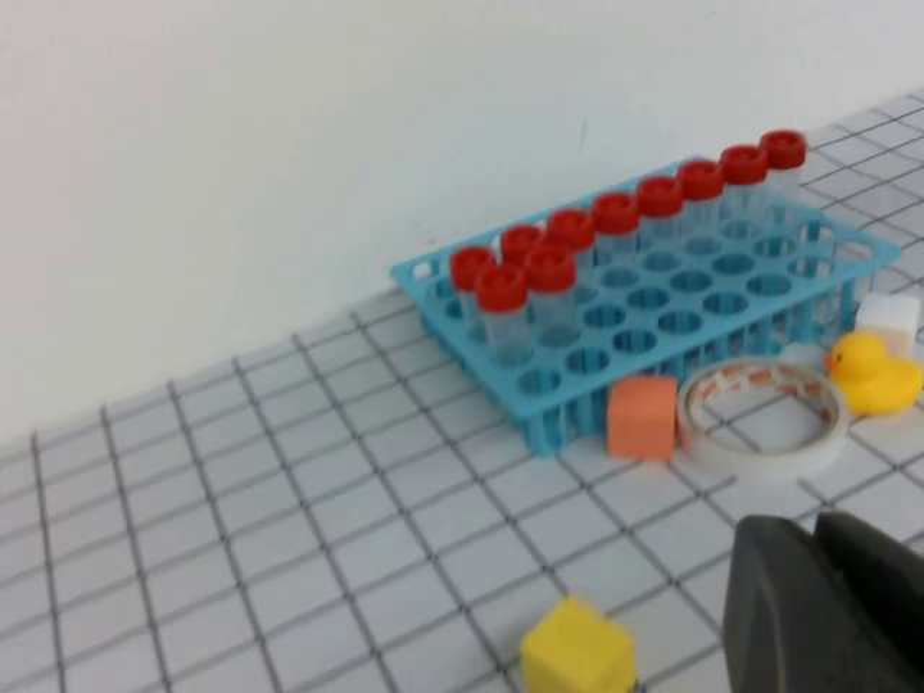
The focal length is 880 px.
If the items were listed from top to bottom as they appear in the image, would the red cap at column 745, row 165 come before the orange block at column 643, row 400? Answer in JSON.
Answer:
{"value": "yes"}
If you covered the half of the photo that doesn't show the red cap at column 745, row 165, which half would stay visible, left or right? Answer in JSON.
Answer:
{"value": "right"}
To push the tape roll at column 739, row 374 toward the yellow cube at column 575, row 653, which side of the tape roll at column 739, row 374 does my hand go on, right or left, from the camera's view? Answer in JSON.
Answer:
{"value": "right"}
In an unaltered print of this photo, which half, left or right, should you tell a friend to check for the tape roll at column 739, row 374? Answer in JSON.
Answer:
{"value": "right"}
If a loop walks image rows from top to bottom, which of the yellow cube at column 575, row 653 or the orange block at column 643, row 400 does it hit last? Answer in JSON.
Answer:
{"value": "the yellow cube"}
When rendering a z-buffer whose values increase with distance from the camera, which has the smaller value, the tape roll at column 739, row 374 or the yellow cube at column 575, row 653? Answer in JSON.
Answer:
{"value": "the yellow cube"}
